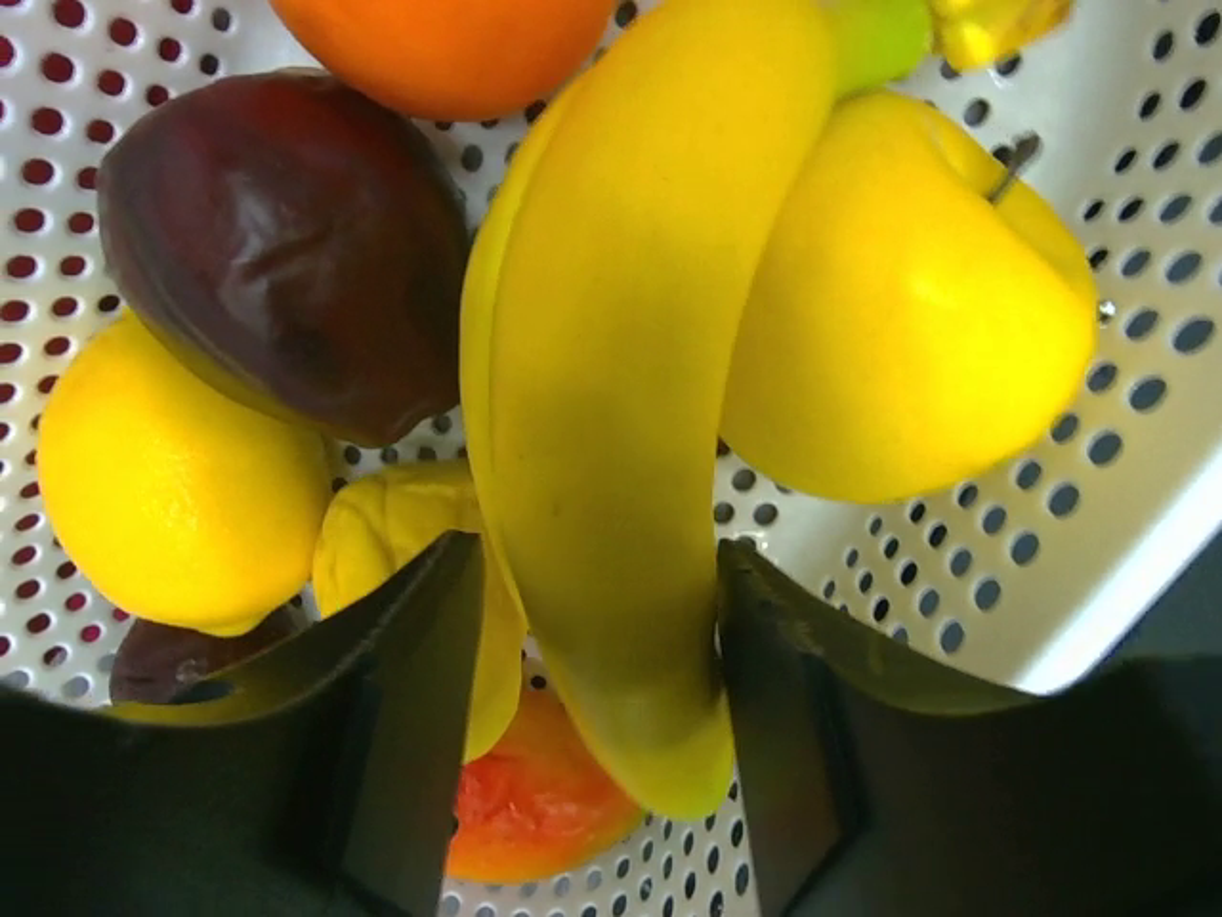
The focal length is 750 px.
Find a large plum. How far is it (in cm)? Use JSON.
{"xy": [287, 239], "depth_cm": 14.0}
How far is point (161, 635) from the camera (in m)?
0.213
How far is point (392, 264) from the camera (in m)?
0.148
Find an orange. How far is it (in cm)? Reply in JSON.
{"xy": [434, 58], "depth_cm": 13.4}
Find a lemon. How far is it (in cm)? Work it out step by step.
Location: (184, 497)
Edges: (47, 411), (307, 578)
Size in the image = √((307 - 47)² + (578 - 411)²) = 309 px
Physical size ≈ 7.4 cm
Distance = focal length × physical size / size in the image = 750 × 7.4 / 309 = 18.0 cm
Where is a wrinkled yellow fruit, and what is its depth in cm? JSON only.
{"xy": [396, 511], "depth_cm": 18.5}
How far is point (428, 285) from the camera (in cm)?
15.4
